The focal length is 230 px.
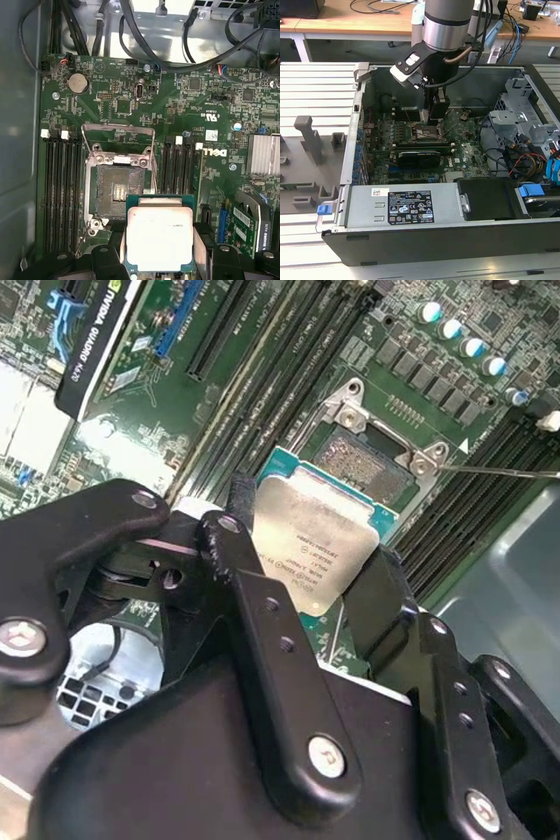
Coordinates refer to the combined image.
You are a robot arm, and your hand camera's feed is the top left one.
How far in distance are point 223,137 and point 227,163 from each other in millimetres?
29

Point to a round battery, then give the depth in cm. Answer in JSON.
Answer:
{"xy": [77, 83], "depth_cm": 24.4}

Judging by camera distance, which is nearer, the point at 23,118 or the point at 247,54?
the point at 23,118

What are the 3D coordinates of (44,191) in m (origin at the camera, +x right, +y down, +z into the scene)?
(-0.104, 0.056, 0.254)

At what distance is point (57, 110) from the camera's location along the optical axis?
25.1cm

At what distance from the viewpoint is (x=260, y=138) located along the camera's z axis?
237 millimetres

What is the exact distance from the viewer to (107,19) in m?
0.259

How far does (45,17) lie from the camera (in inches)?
9.81

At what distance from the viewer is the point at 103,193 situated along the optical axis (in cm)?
25.1

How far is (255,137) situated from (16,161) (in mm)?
238

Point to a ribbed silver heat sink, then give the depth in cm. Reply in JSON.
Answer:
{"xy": [270, 154], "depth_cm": 23.7}

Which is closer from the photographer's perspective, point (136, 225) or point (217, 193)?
point (136, 225)

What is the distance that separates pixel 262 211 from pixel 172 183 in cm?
9.3

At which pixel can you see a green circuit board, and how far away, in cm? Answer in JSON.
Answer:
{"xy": [194, 104], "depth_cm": 24.7}

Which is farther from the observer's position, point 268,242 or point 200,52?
point 200,52

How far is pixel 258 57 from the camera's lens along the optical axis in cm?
23.5

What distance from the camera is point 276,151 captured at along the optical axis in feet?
0.780

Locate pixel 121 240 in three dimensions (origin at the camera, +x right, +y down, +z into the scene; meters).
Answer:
(-0.010, 0.052, 0.119)

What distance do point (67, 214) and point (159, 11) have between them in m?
0.215

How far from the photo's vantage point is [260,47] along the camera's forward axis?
23.2cm
